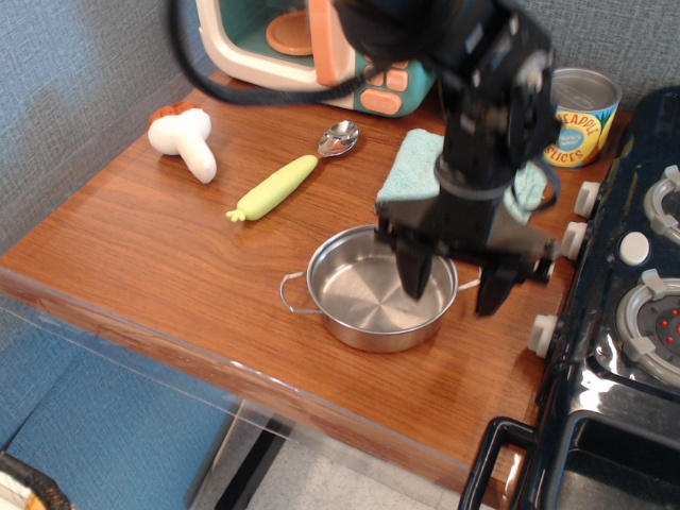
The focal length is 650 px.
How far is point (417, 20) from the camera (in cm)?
19.6
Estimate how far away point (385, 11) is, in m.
0.188
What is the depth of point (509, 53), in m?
0.242
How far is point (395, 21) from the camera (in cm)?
19.4
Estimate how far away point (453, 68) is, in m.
0.238
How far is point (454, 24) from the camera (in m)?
0.198
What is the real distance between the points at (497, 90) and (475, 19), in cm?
3.5
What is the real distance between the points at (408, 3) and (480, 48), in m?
0.054
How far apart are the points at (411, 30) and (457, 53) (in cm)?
4.1
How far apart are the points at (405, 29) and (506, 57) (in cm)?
6.2
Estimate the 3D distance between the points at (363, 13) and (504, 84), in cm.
7.9
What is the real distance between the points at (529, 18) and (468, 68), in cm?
2.9
